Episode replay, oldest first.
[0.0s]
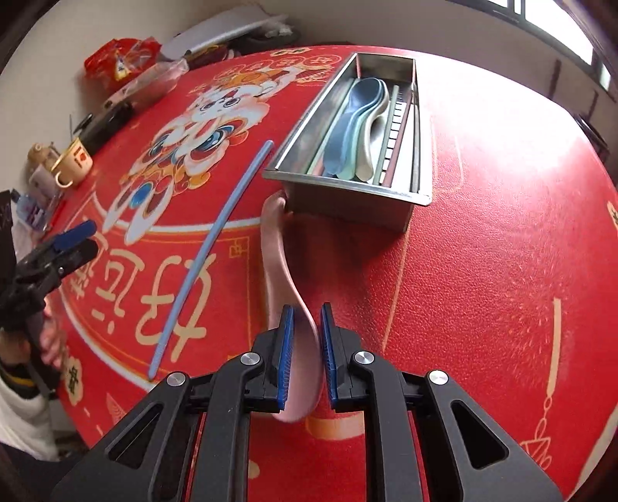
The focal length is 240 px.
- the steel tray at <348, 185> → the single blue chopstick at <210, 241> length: 0.108 m
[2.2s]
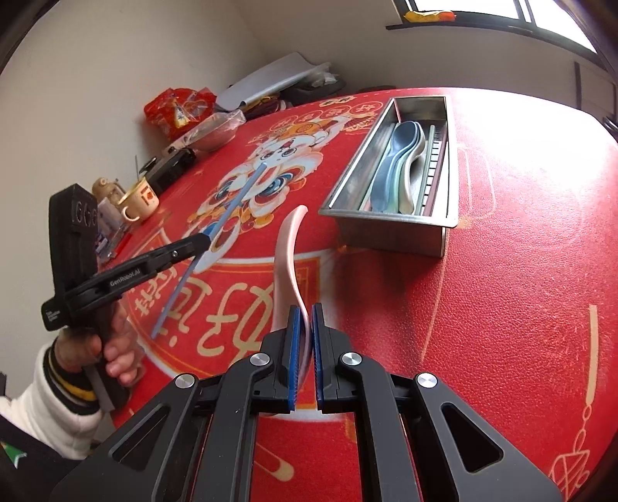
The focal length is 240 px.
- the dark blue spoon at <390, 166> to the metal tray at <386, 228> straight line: 0.079 m
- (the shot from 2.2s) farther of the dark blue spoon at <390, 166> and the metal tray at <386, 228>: The dark blue spoon
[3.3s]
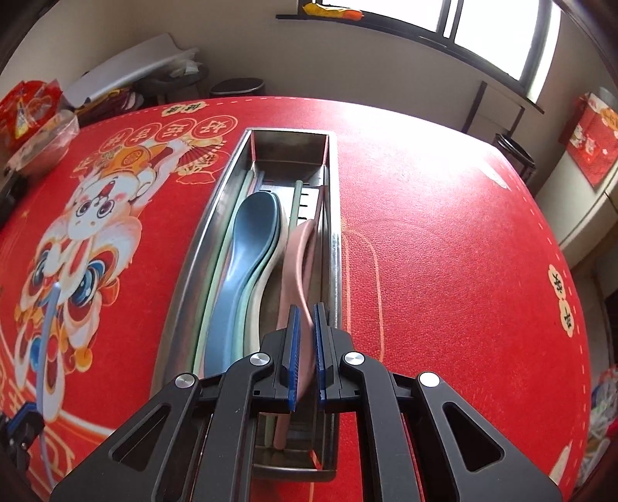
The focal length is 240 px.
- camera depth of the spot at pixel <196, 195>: 0.222 m
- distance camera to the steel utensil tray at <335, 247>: 0.146 m
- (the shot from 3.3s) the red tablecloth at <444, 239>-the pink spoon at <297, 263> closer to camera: The pink spoon
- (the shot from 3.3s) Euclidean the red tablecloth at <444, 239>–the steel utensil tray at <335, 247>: 0.140 m
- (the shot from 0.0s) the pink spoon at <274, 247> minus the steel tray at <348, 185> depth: 0.027 m
